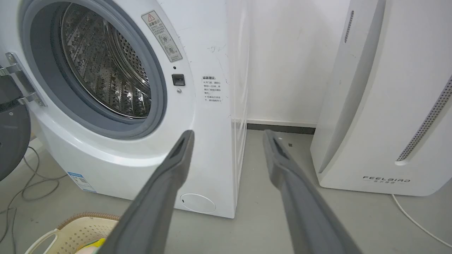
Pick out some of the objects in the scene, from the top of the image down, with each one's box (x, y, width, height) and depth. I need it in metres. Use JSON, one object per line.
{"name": "white washing machine", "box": [0, 0, 250, 218], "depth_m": 0.643}
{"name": "white air purifier", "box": [311, 0, 141, 196], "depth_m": 0.440}
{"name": "beige laundry basket", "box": [25, 212, 95, 42], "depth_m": 0.470}

